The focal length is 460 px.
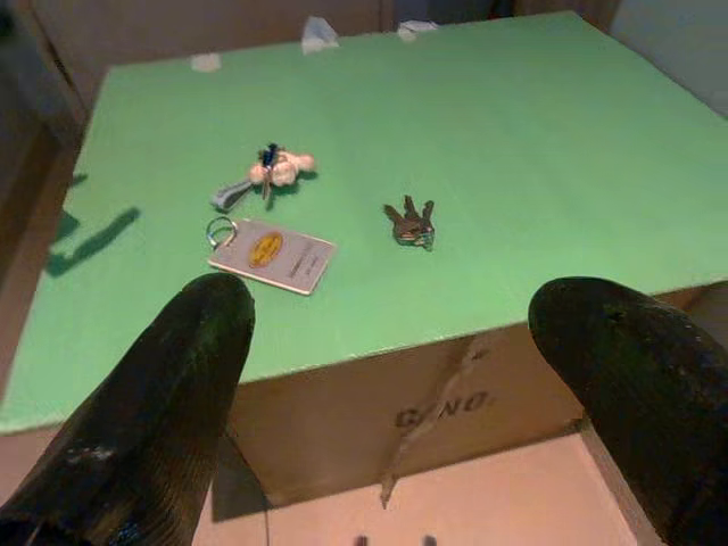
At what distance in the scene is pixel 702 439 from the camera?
60mm

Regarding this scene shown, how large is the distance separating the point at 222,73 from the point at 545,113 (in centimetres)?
36.8

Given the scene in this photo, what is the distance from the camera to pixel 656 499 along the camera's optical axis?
7.0cm

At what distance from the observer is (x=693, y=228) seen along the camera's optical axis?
343 mm

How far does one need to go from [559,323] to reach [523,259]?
25.0 cm

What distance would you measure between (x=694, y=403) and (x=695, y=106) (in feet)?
1.692

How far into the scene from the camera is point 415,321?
30.1 centimetres

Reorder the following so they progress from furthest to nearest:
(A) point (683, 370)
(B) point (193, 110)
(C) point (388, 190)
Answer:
(B) point (193, 110) > (C) point (388, 190) > (A) point (683, 370)

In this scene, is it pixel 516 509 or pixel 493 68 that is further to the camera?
pixel 516 509

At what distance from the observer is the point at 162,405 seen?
6.2cm

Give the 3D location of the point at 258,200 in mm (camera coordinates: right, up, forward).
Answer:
(-86, 56, 383)

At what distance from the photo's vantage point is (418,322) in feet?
0.987

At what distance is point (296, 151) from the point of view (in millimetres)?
427

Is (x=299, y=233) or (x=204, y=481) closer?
(x=204, y=481)

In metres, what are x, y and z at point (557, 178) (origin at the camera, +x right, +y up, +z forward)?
(0.165, 0.076, 0.389)

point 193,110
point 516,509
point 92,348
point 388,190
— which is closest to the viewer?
point 92,348

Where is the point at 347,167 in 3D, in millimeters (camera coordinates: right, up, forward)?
(-14, 88, 407)

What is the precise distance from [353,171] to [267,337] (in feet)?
0.576

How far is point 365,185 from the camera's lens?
1.277 feet

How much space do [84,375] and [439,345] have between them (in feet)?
0.741

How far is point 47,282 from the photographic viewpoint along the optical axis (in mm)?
339

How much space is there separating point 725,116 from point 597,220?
225mm

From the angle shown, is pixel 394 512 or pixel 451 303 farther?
pixel 394 512
